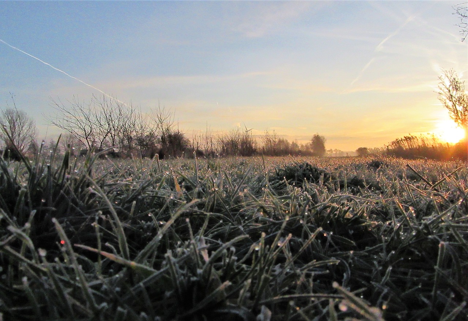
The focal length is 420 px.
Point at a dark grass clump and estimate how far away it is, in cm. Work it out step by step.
Pixel: (300, 175)
Edge pixels: (272, 177), (330, 173)
Apparent size = √((330 − 272)² + (177 − 173)²) = 58 px
Physical size ≈ 23.0 cm
Distance = focal length × physical size / apparent size = 420 × 23.0 / 58 = 166.6 cm
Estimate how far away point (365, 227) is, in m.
0.966
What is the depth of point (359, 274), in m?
0.844
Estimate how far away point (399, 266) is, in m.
0.869
